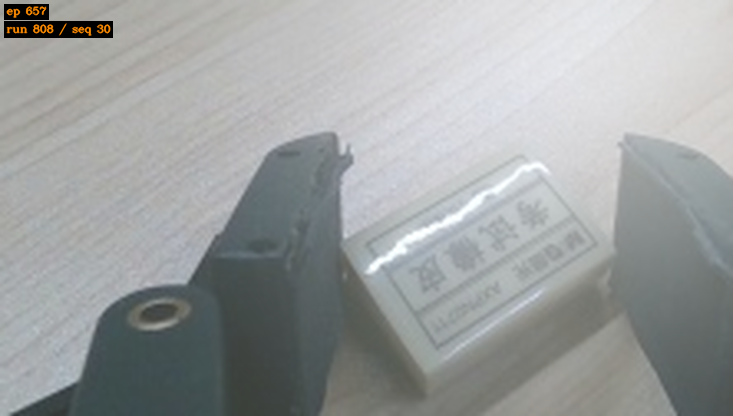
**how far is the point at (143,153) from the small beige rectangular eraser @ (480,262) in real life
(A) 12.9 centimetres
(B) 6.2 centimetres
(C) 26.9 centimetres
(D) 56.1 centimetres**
B

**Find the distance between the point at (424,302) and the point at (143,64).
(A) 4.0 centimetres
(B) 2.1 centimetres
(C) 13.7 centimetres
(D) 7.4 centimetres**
D

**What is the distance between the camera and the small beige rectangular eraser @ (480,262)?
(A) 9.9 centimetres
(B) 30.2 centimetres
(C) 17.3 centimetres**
A

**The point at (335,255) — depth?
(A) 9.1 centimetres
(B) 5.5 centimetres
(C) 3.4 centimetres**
A

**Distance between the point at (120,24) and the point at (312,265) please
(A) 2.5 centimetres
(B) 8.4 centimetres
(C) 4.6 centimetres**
B

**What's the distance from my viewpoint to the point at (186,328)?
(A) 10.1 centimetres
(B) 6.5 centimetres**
B

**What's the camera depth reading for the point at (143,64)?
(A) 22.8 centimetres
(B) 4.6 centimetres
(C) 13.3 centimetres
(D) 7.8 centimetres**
C

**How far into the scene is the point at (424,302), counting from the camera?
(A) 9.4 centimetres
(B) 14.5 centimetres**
A

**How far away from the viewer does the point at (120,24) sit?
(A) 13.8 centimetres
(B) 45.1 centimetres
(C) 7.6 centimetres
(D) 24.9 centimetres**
A

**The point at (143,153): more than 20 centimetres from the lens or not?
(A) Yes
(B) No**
B

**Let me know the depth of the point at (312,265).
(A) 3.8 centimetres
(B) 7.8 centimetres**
B

